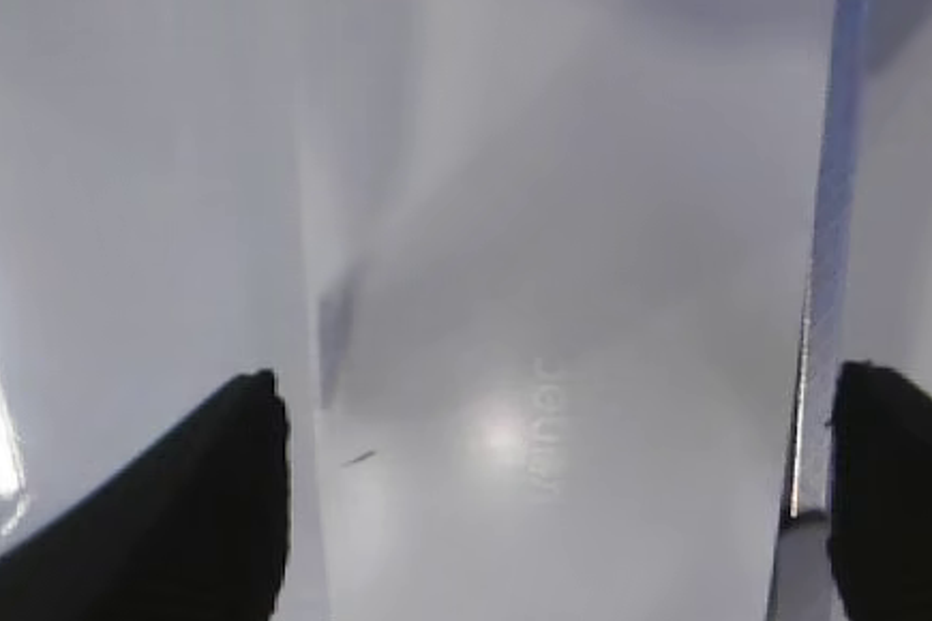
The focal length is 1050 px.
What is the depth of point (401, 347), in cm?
13.2
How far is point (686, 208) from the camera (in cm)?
12.5
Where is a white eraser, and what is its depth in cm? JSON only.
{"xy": [560, 279], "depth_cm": 12.8}
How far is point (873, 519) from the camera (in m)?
0.107
